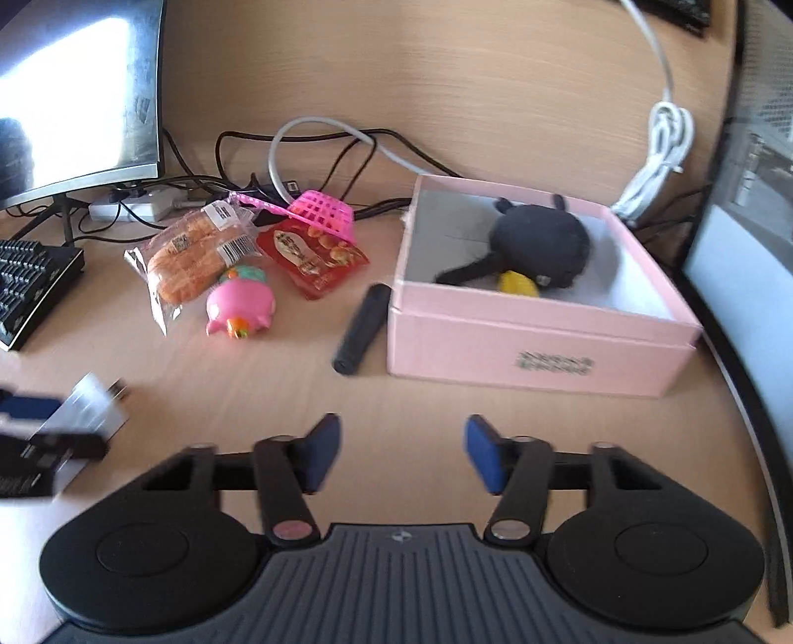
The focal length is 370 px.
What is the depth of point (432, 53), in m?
0.298
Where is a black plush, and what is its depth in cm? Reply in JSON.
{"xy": [540, 248], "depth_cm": 27.9}
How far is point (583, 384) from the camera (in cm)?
21.8
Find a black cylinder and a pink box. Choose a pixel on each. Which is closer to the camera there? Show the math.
Black cylinder: pixel (360, 330), depth ≈ 23.7 cm
Pink box: pixel (536, 352), depth ≈ 20.9 cm
Compare the depths: 20.9 < 23.7
Answer: pink box
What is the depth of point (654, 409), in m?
0.216
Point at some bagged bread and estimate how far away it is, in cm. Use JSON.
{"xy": [194, 258], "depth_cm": 24.4}
